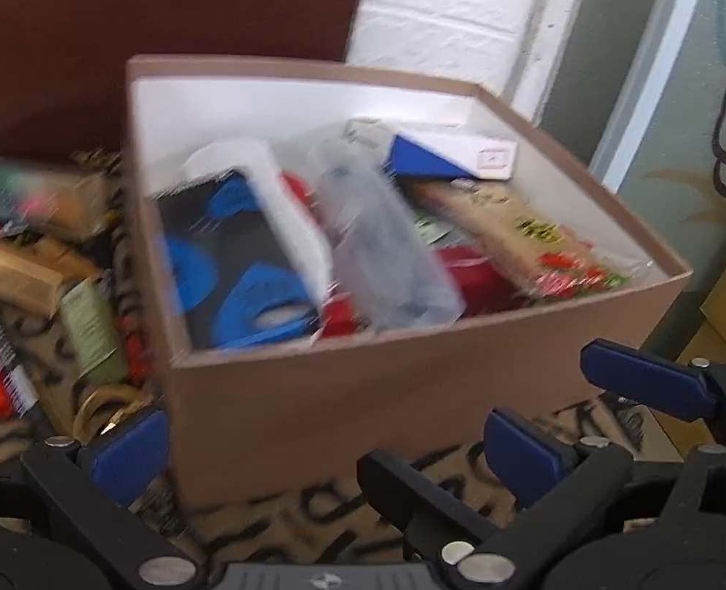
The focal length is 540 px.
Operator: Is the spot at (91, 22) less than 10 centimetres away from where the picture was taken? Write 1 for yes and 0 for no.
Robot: 0
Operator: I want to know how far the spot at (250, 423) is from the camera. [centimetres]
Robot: 19.3 centimetres
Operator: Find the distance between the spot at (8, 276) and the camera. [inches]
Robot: 10.7 inches
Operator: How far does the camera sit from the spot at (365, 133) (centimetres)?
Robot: 40.3 centimetres
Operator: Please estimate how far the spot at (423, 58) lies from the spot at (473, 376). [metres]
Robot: 0.363 metres
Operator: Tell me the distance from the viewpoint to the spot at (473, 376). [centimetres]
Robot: 23.9 centimetres
